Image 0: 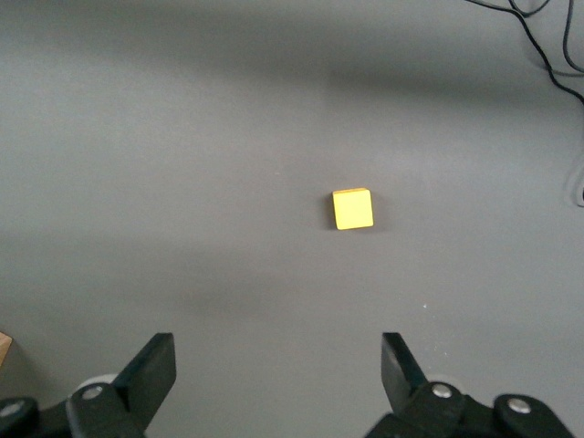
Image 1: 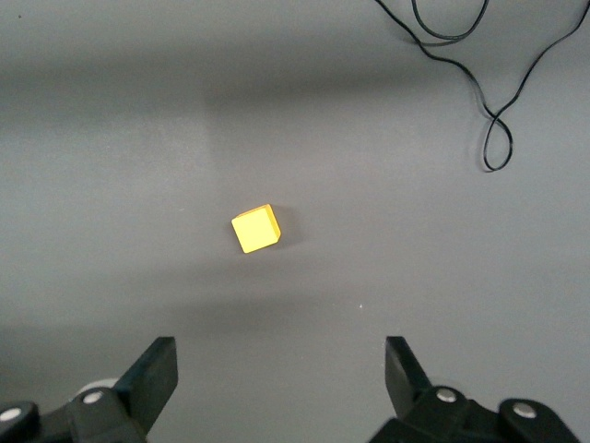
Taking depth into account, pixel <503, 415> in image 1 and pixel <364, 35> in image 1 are 50 cm apart.
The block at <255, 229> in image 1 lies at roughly 49 cm from the camera.
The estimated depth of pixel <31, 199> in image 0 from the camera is 57 cm.
